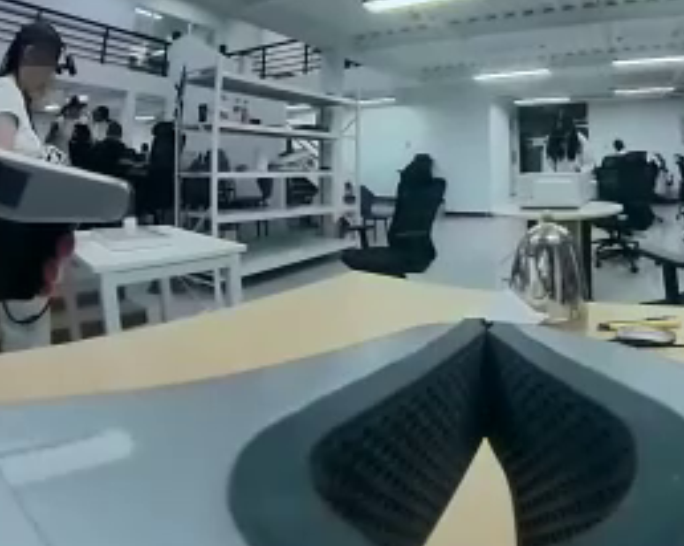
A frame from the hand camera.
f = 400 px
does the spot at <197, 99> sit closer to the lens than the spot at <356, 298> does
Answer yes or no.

no

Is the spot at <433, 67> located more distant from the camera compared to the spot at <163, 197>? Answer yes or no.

yes

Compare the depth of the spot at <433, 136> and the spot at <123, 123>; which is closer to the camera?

the spot at <433, 136>

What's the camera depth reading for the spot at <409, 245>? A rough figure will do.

2.8 m

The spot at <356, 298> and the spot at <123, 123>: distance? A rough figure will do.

8.1 m

